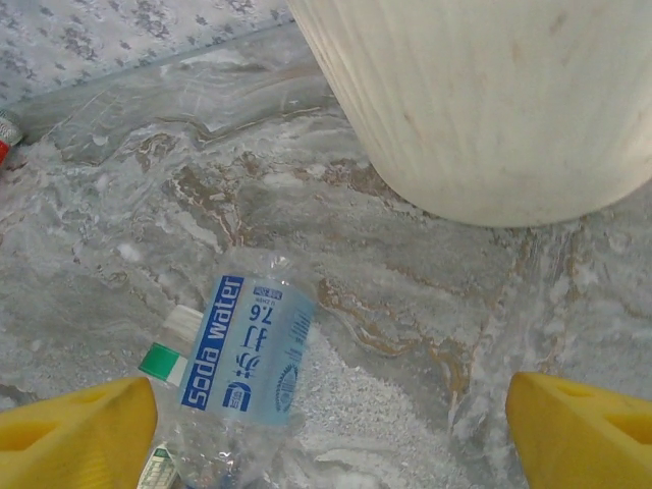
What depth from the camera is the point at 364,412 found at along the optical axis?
0.234 metres

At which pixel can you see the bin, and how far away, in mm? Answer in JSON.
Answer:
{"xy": [488, 101], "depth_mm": 151}

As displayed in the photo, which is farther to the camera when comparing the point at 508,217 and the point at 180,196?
the point at 180,196

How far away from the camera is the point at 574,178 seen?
0.641 ft

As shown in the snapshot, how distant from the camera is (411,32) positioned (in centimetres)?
13.3

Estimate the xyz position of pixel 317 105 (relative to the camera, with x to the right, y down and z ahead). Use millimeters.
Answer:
(-9, -126, 359)

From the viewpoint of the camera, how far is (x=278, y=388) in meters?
0.222

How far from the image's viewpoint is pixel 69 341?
338 millimetres

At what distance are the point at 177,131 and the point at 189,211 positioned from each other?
0.109 m

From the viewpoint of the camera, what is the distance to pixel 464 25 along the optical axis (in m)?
0.123

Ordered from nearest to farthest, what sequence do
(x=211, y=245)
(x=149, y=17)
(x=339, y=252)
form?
(x=339, y=252), (x=211, y=245), (x=149, y=17)

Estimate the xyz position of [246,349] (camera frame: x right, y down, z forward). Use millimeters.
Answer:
(-44, 57, 215)

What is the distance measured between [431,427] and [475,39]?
0.628 feet

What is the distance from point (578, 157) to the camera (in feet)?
0.585

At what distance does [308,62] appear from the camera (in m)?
0.389

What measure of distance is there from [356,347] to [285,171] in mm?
162

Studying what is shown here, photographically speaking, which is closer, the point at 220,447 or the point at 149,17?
the point at 220,447

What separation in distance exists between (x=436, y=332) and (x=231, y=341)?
0.395 feet
